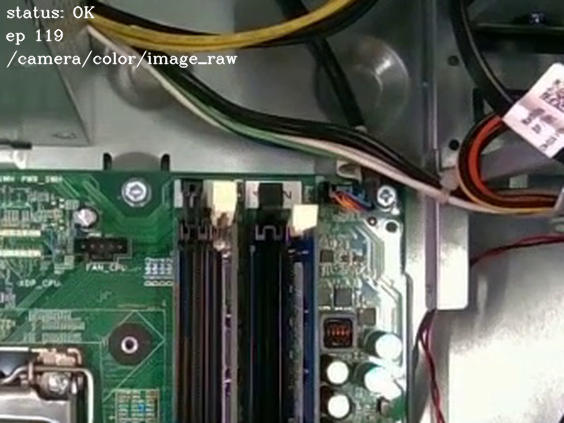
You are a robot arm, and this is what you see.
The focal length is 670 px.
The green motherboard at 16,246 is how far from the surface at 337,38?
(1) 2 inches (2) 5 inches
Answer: 2
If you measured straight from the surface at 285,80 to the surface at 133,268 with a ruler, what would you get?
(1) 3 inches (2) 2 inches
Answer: 1
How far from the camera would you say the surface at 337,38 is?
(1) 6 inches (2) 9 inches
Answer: 2
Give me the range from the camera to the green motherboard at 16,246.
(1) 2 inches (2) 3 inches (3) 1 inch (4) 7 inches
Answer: 4
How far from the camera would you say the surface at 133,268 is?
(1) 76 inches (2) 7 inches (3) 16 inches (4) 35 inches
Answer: 2
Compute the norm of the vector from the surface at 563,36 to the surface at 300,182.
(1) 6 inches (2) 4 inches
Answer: 2
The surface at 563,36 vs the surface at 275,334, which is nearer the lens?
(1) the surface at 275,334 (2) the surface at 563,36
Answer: 1
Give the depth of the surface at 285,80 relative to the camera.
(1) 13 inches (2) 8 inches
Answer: 2
